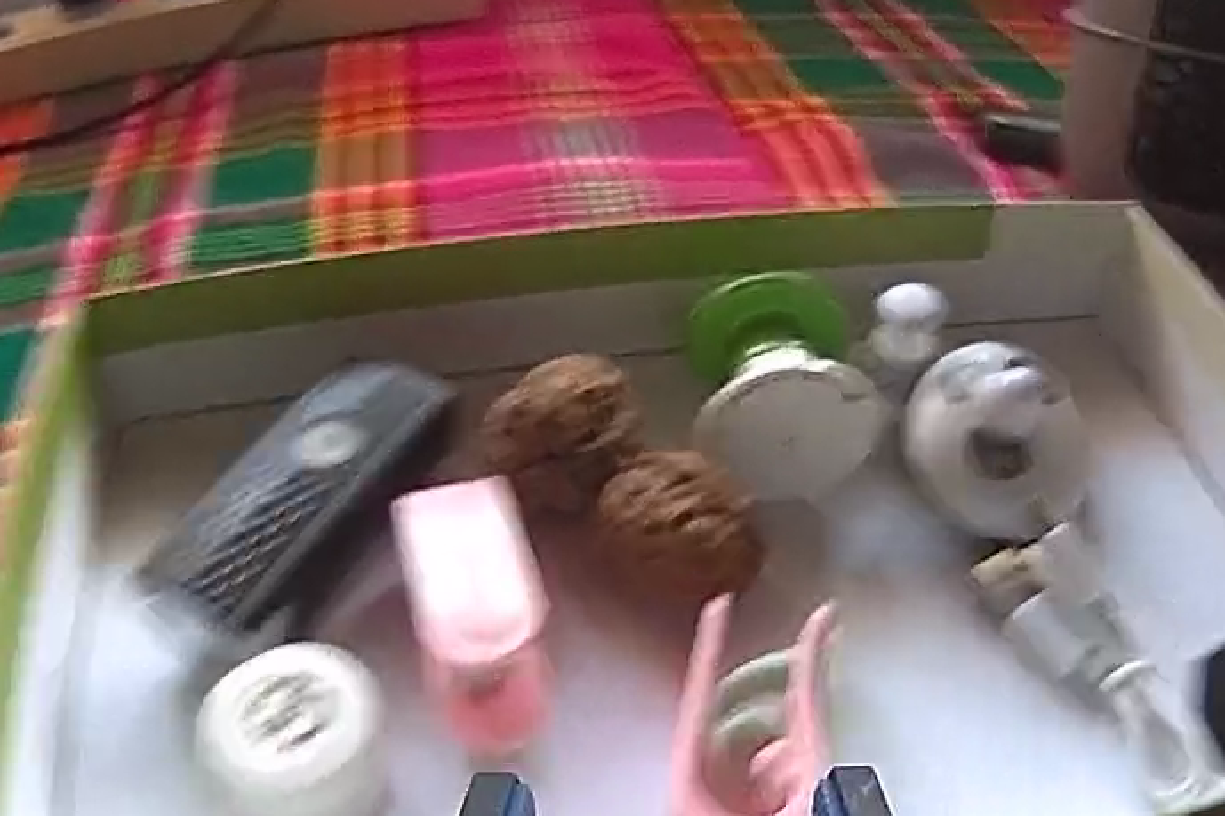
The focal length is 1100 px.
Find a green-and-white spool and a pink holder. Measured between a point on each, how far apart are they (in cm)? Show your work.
Green-and-white spool: pixel (777, 377), depth ≈ 19.0 cm
Pink holder: pixel (470, 619), depth ≈ 16.1 cm
Difference across the image ≈ 6.3 cm
Depth difference = 19.0 - 16.1 = 2.9 cm
Total distance = √(difference across the image² + depth difference²) = √(6.3² + 2.9²) = 6.9 cm
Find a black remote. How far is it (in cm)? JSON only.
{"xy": [301, 504], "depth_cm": 17.8}
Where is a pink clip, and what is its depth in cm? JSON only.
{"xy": [744, 754], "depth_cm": 16.4}
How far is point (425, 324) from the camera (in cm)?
21.9
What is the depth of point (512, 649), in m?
0.157
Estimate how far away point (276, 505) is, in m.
0.177
